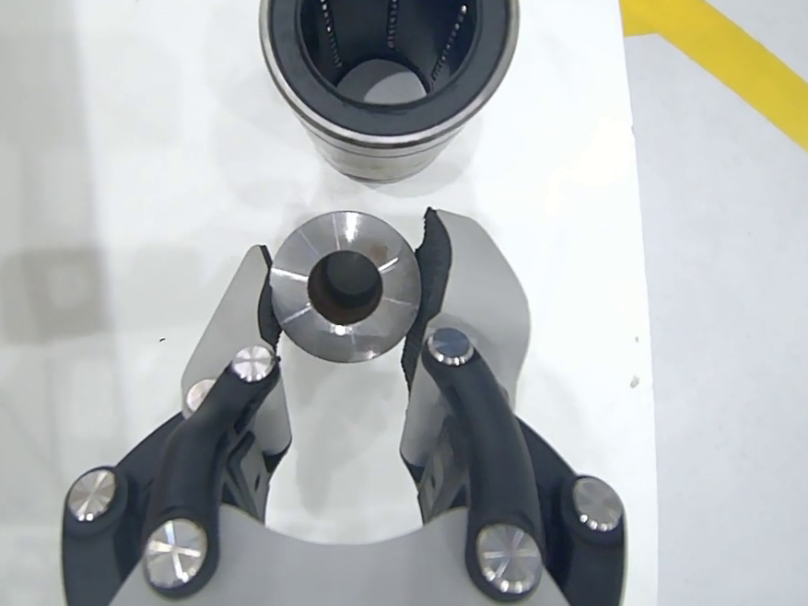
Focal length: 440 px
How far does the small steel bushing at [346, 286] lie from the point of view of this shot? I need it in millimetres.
103 millimetres.
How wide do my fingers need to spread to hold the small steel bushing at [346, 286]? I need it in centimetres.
3.5 centimetres.
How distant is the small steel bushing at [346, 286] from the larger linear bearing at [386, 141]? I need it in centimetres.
3.5 centimetres.
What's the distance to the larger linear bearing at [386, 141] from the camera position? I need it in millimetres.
86 millimetres.
